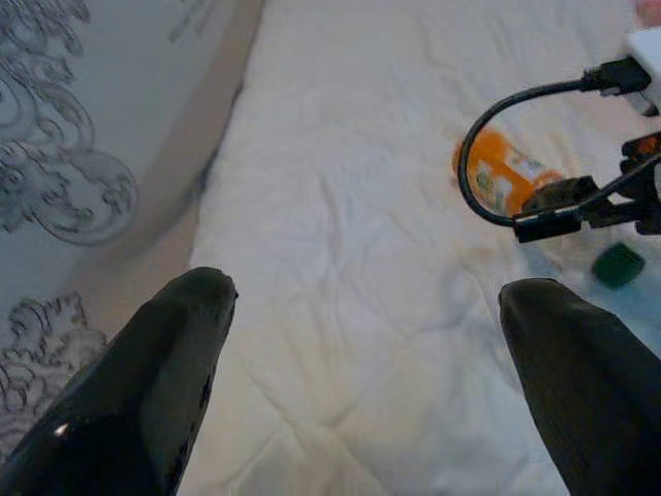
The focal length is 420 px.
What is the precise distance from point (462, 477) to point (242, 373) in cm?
17.4

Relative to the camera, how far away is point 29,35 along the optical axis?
32.9 centimetres

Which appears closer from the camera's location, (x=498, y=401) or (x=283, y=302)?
(x=498, y=401)

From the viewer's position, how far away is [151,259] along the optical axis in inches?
15.62

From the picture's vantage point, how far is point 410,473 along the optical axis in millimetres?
287

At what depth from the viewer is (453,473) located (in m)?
0.283

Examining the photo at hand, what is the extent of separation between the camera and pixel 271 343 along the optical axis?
1.120 feet

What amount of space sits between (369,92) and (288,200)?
0.223m

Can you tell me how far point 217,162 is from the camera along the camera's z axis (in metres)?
0.540

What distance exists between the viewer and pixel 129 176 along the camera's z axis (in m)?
0.390

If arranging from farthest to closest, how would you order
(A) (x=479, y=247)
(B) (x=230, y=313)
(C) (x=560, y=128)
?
(C) (x=560, y=128) → (A) (x=479, y=247) → (B) (x=230, y=313)

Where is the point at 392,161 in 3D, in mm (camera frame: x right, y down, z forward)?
(64, -95, 462)

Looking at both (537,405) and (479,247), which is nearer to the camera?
(537,405)

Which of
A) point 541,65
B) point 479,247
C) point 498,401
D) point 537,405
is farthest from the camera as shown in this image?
point 541,65

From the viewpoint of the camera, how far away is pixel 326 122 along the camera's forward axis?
54.6 cm

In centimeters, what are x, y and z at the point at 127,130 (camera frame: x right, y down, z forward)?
(-20.1, -11.4, 40.4)

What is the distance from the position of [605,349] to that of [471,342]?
260mm

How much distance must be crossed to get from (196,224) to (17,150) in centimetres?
19.4

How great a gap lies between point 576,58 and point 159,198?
539 millimetres

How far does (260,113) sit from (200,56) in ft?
0.374

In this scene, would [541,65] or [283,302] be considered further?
[541,65]

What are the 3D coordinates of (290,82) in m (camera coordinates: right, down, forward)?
(-0.068, -0.256, 0.646)

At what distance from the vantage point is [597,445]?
65mm
